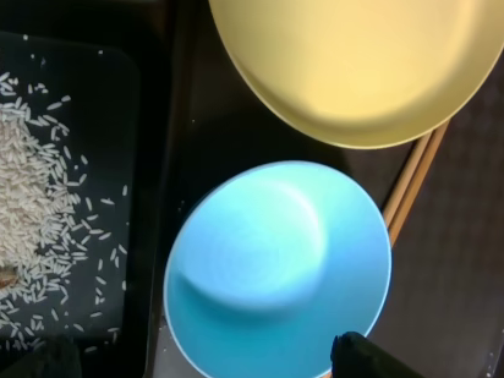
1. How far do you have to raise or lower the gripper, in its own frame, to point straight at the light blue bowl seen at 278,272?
6.7 centimetres down
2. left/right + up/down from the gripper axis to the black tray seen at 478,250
19.5 centimetres to the right; 7.4 centimetres down
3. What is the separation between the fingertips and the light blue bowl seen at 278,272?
~15.6 centimetres
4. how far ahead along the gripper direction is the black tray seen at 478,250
~16.9 centimetres
